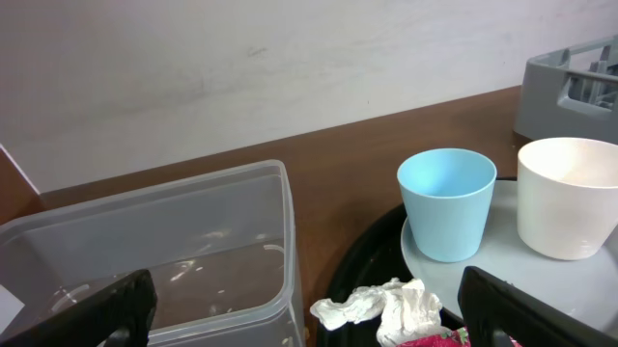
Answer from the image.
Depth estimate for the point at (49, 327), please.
2.4 inches

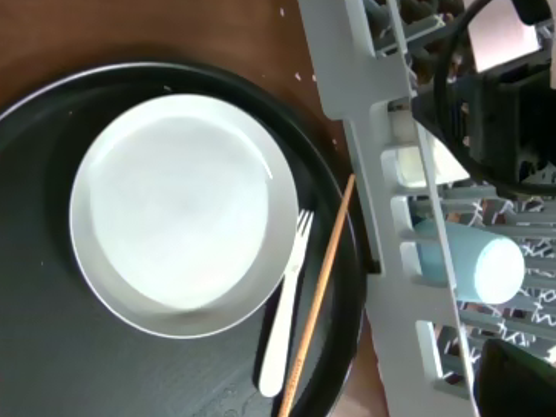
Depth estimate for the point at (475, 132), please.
11.3 inches

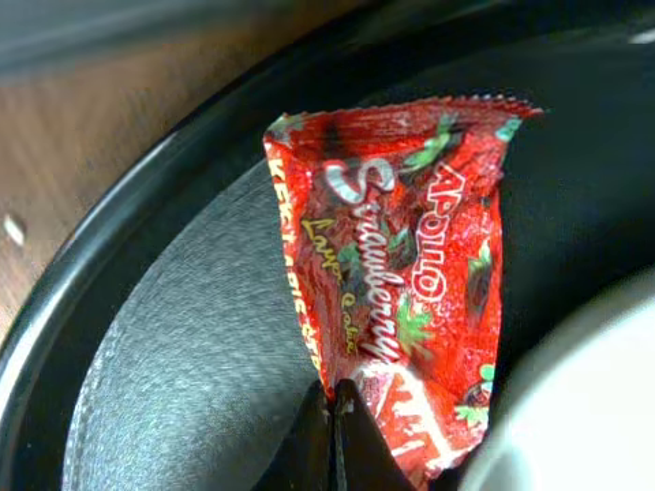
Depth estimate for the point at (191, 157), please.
4.1 inches

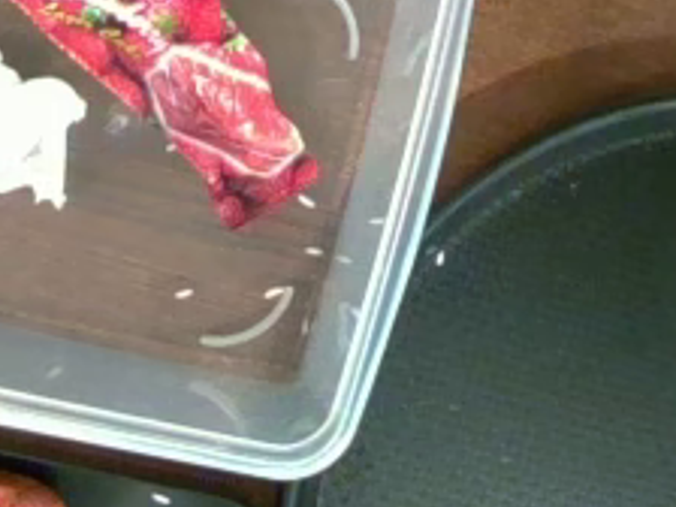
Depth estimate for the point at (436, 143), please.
11.2 inches

